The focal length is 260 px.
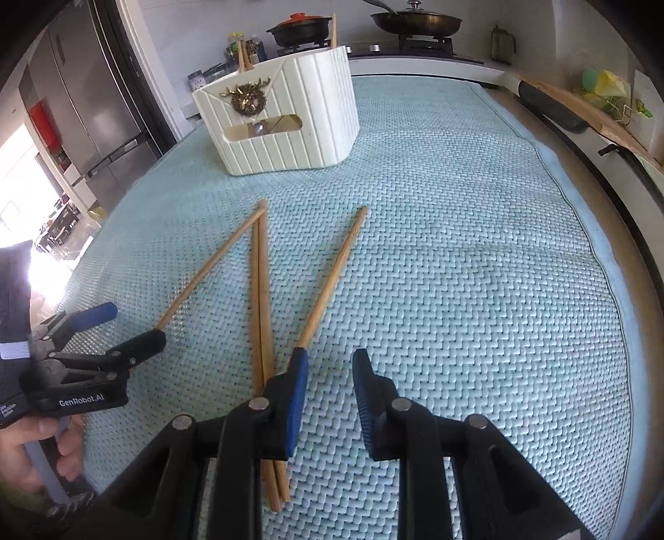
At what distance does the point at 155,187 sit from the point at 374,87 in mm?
491

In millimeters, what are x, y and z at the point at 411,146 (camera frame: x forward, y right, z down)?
(250, 96, -163)

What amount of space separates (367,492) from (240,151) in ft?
1.052

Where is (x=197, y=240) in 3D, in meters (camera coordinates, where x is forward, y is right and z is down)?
(0.227, -0.130, -0.047)

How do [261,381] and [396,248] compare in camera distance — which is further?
[396,248]

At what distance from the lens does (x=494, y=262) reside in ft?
0.491

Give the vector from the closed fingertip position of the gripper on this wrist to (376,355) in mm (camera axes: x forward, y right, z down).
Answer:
(7, 26, 1)

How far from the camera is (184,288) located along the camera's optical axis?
19.4 centimetres

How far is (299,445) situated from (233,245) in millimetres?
164

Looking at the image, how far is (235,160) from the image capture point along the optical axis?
26.0 cm

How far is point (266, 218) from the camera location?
213 millimetres

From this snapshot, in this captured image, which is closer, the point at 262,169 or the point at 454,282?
the point at 454,282

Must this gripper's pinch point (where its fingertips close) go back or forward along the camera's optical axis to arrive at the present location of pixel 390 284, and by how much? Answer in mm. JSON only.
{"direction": "forward", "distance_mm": 30}

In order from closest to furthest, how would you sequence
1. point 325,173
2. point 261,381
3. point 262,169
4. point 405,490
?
point 405,490
point 261,381
point 325,173
point 262,169

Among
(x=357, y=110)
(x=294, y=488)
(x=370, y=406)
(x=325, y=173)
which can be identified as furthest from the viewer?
(x=357, y=110)

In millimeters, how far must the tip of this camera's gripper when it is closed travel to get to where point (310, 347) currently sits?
20

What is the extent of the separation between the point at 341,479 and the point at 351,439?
23 millimetres

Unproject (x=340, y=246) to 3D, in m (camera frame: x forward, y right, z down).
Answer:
(0.186, 0.009, -0.030)

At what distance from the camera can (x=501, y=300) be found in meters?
0.135

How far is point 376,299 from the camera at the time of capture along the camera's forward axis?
6.10 inches

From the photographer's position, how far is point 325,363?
13.9 cm

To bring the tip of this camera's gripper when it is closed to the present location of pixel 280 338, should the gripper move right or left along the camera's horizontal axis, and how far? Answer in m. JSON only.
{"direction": "left", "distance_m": 0.031}

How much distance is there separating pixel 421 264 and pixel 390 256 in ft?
0.072

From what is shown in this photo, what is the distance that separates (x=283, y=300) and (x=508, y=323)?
0.146 m

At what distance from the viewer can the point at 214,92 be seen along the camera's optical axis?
182 millimetres

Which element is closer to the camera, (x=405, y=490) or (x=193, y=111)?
(x=405, y=490)

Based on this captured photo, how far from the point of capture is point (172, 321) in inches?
6.92
